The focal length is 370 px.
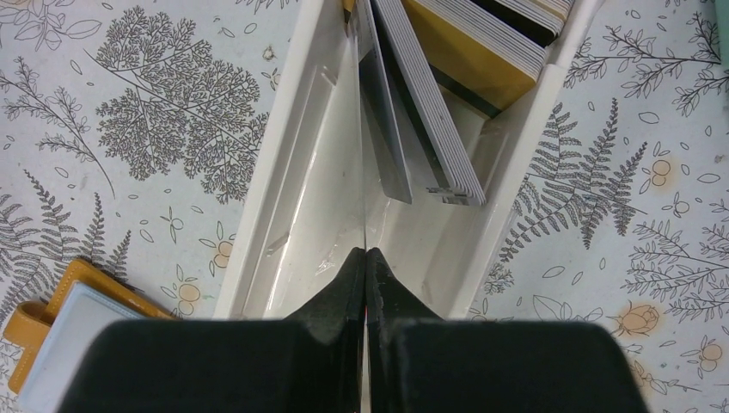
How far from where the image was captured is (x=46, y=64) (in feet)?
0.661

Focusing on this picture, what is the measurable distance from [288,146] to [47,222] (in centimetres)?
17.5

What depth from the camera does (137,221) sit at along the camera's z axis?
0.213m

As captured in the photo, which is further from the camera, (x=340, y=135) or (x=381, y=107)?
(x=340, y=135)

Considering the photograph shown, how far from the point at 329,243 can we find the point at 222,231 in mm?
62

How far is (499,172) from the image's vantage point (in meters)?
0.142

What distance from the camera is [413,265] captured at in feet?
0.668

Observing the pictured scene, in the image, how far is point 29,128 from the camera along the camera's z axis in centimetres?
20.8

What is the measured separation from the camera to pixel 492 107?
168 millimetres

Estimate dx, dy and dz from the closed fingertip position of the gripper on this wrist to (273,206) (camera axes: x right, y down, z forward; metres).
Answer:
(-0.039, -0.020, 0.006)

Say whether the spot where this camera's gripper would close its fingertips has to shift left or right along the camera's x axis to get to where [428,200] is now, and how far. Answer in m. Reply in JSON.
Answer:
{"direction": "right", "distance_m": 0.033}

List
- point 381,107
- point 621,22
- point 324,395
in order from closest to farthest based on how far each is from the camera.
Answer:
point 324,395 < point 381,107 < point 621,22

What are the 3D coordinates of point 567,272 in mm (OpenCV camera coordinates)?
(110, 34, 203)

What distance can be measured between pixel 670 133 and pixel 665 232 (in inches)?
2.04

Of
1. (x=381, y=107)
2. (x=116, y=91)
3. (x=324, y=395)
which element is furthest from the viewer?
(x=116, y=91)

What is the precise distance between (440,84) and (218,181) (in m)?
0.129

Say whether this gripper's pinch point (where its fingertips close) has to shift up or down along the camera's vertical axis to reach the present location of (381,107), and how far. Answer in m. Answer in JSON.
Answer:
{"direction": "up", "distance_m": 0.060}

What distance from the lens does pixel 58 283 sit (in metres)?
0.217

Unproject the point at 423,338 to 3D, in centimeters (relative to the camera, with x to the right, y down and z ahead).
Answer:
(0.5, 1.1, 3.2)

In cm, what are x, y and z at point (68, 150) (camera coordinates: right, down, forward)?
(-17.0, -3.4, 20.9)

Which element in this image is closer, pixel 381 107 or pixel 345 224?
pixel 381 107

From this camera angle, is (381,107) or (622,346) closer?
(381,107)

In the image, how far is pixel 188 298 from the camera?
0.219 metres

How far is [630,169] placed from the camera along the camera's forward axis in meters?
0.192

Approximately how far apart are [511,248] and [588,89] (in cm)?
9.0

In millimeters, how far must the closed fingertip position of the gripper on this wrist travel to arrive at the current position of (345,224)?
56

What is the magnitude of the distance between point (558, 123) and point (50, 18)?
27.4 cm
